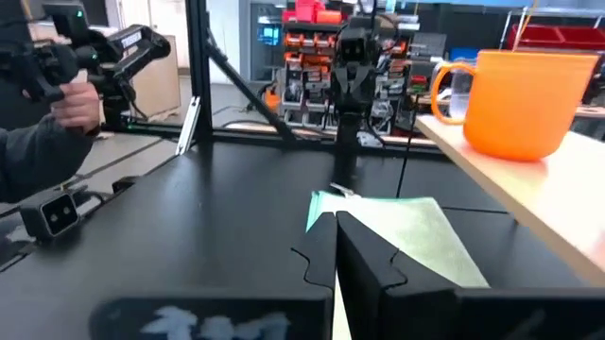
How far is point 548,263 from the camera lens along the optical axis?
37.7 centimetres

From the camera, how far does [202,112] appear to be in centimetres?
75.2

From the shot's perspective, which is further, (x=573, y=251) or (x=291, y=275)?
(x=573, y=251)

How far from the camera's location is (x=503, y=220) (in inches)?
18.48

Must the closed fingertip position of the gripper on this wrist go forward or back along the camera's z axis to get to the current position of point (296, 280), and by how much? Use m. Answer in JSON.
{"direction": "back", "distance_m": 0.050}

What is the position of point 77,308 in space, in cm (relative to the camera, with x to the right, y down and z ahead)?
(-20.8, 12.6, 27.9)

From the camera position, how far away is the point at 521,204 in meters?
0.20

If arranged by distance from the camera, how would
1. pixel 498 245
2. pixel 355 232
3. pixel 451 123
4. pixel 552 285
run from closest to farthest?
pixel 355 232 < pixel 451 123 < pixel 552 285 < pixel 498 245

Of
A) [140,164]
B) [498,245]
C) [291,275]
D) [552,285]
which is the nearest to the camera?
[291,275]

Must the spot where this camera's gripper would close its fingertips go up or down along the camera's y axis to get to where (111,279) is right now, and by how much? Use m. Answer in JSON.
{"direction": "down", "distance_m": 0.093}

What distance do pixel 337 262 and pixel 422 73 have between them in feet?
9.90

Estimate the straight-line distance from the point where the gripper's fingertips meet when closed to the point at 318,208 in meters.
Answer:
0.36

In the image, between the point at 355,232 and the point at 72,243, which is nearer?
the point at 355,232

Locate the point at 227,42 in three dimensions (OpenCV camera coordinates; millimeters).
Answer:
(-1124, -1889, 4472)

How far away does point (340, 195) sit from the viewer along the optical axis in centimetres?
52.0

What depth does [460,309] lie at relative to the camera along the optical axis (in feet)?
0.11

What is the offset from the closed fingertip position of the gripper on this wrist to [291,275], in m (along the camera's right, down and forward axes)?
(-0.013, 0.002, -0.048)

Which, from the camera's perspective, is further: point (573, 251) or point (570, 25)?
point (570, 25)

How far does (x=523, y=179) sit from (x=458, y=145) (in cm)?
8.6

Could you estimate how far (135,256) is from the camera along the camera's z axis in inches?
13.75

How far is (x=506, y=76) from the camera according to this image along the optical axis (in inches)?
10.05

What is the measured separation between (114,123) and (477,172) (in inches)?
33.86

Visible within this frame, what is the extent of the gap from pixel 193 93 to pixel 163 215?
1.297ft

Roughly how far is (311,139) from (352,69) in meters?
0.23

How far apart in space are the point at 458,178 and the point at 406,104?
191.1 cm

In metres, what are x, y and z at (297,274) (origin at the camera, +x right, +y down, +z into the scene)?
(-0.001, 0.021, 0.061)

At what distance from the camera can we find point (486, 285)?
0.33 m
